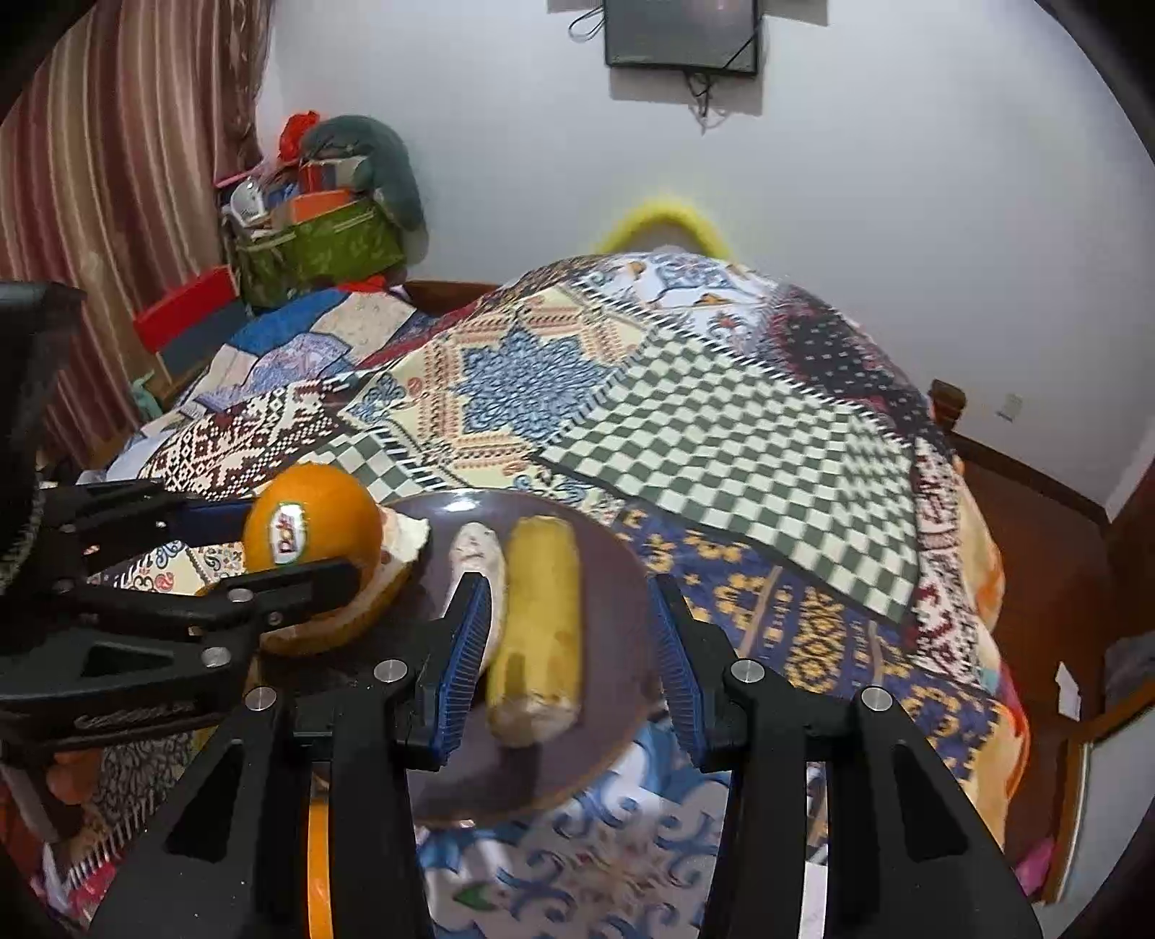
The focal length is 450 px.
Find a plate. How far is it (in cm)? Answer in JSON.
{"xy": [487, 784], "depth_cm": 13.8}
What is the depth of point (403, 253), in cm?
151.5
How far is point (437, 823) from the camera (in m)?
0.117
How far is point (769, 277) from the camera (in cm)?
46.0
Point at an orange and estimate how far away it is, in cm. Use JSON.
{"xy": [315, 513], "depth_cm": 13.5}
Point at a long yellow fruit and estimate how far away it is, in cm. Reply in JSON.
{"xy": [535, 673], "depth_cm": 15.4}
